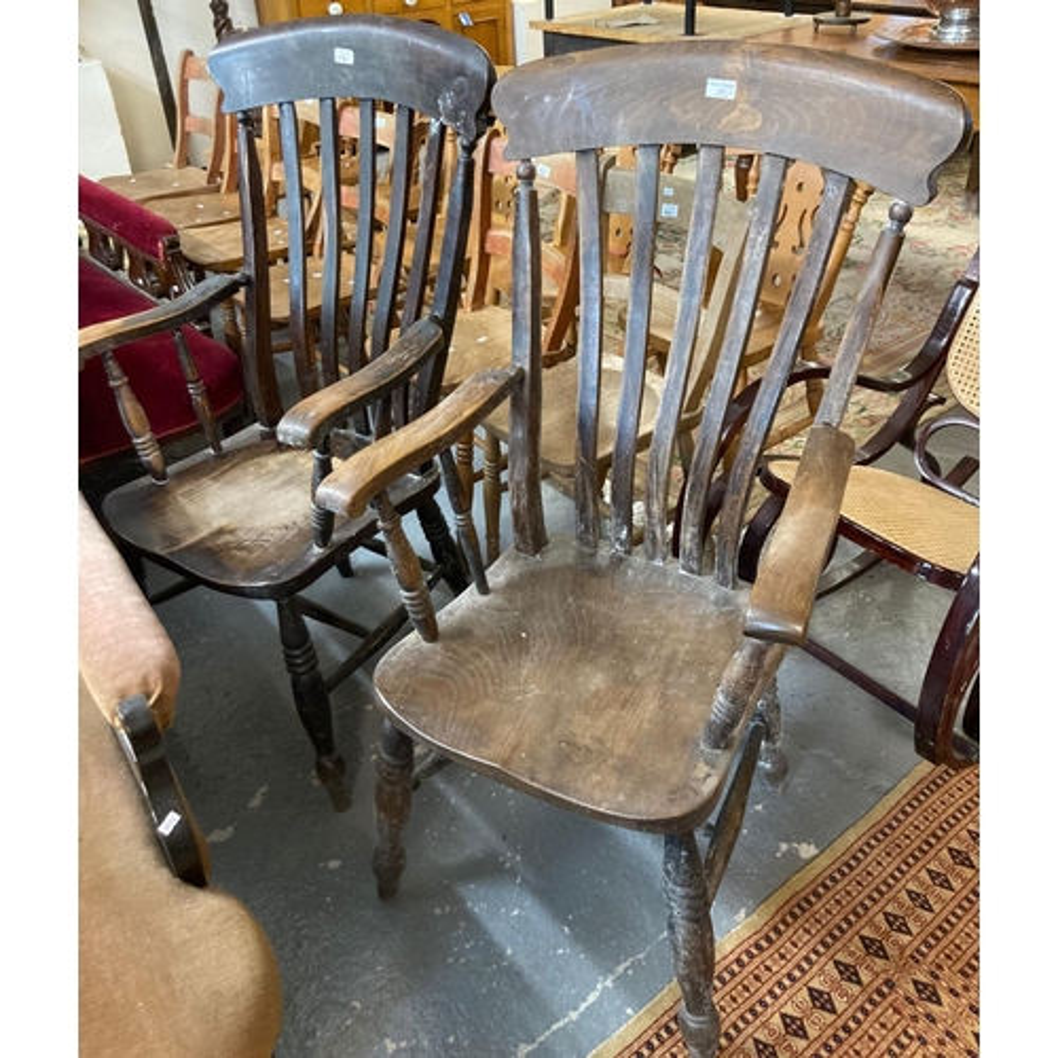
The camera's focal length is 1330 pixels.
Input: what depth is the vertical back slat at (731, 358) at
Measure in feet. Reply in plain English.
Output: 5.3 feet from the camera.
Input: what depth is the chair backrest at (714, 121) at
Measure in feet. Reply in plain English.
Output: 5.1 feet from the camera.
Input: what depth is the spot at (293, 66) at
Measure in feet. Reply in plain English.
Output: 6.1 feet from the camera.
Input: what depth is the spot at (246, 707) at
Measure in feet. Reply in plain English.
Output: 7.1 feet from the camera.
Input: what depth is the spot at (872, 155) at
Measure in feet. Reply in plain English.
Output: 4.8 feet from the camera.
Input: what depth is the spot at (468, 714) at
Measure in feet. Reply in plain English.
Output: 5.1 feet from the camera.
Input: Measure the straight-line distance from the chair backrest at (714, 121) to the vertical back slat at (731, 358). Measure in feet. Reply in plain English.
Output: About 0.9 feet, straight-line.
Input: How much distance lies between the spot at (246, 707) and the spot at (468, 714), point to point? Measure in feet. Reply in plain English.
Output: Looks like 2.4 feet.
